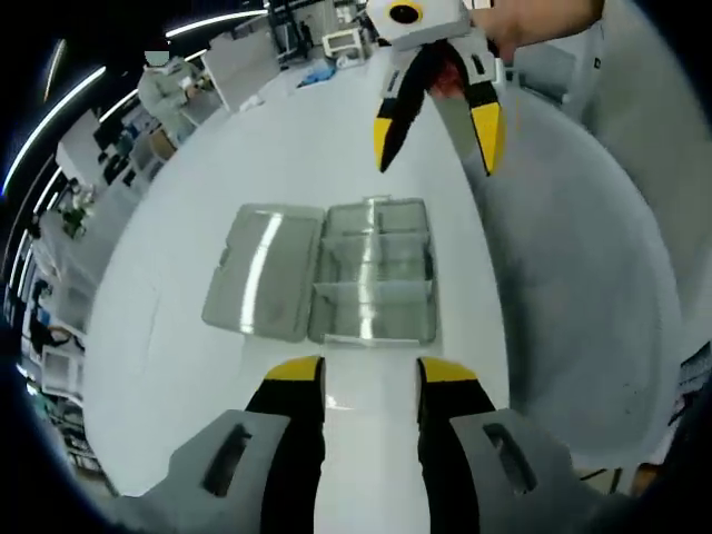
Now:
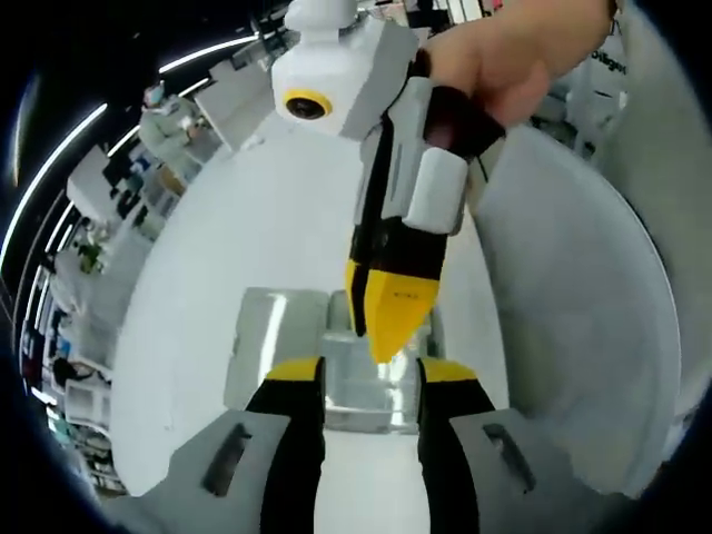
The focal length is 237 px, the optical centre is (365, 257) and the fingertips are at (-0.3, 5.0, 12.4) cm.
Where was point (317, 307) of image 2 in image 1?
[312, 222]
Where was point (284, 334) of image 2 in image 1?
[276, 245]
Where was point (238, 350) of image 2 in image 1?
[226, 262]
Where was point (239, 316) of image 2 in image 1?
[231, 229]
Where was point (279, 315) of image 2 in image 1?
[273, 230]
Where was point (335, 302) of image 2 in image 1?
[332, 216]
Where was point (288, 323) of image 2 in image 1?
[281, 236]
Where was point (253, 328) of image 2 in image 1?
[244, 241]
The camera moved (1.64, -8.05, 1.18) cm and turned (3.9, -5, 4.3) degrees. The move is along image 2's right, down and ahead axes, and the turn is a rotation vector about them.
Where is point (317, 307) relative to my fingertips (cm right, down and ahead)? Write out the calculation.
Match in image 1: (312, 222)
Lens distortion: small
Without the rotation = (312, 222) rotated by (-3.9, 5, -4.3) degrees = (332, 242)
Shift in y = 242 - 307 = -65 px
Pixels from centre = 242 - 257 = -15 px
Depth = (focal length · move down - pixels from centre · move ahead) / shift = (237 · (-8.05) - (-15) · 1.18) / (-65) = (-1907.85 - (-17.7)) / (-65) = -1890.15 / (-65) = 29.1 cm
Right of the camera ≈ -6.0 cm
Down from the camera ≈ 6.3 cm
Offset = (right, down, depth) - fingertips = (-6.0, 6.3, 29.1) - (-0.3, 5.0, 12.4) = (-5.7, 1.3, 16.7) cm
Would the fingertips close on that exact spot? no
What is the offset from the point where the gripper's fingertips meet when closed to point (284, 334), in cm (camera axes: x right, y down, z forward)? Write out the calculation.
Match in image 1: (276, 245)
Lens distortion: too large to triangulate
Estimated depth ≈ 26.6 cm
Right of the camera ≈ -9.9 cm
Down from the camera ≈ 9.4 cm
Offset = (right, down, depth) - fingertips = (-9.9, 9.4, 26.6) - (-0.3, 5.0, 12.4) = (-9.6, 4.4, 14.2) cm
Would the fingertips close on that exact spot? no
